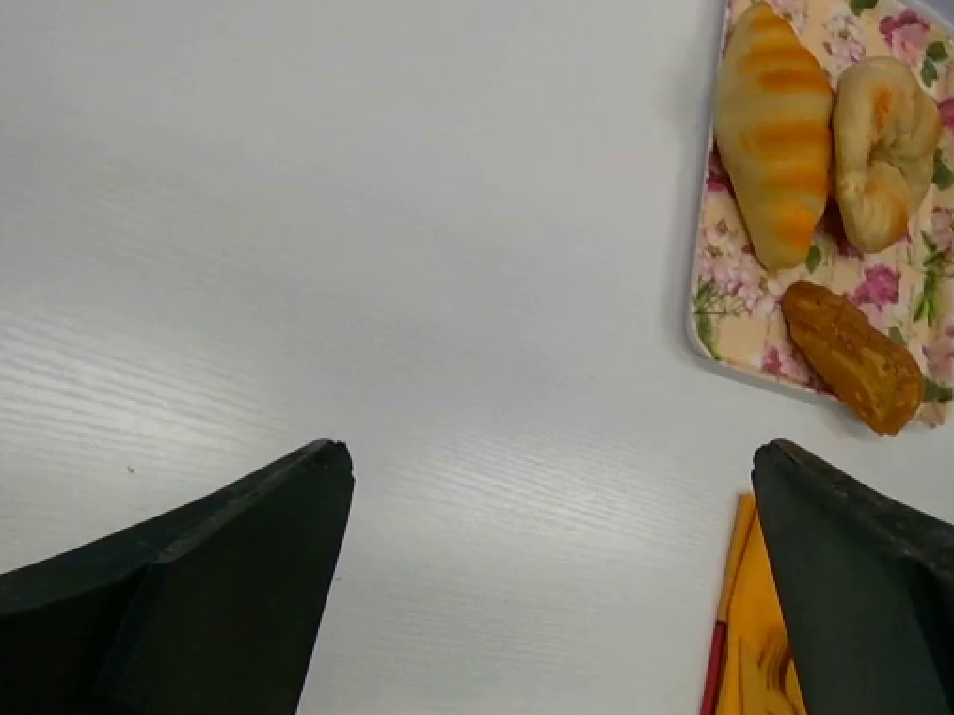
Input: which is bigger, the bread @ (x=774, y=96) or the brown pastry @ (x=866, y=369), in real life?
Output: The bread.
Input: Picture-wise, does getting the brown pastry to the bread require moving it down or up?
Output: Up.
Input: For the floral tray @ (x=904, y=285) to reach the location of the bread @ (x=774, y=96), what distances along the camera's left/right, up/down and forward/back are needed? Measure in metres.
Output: Left: 0.113 meters / up: 0.087 meters / back: 0.101 meters.
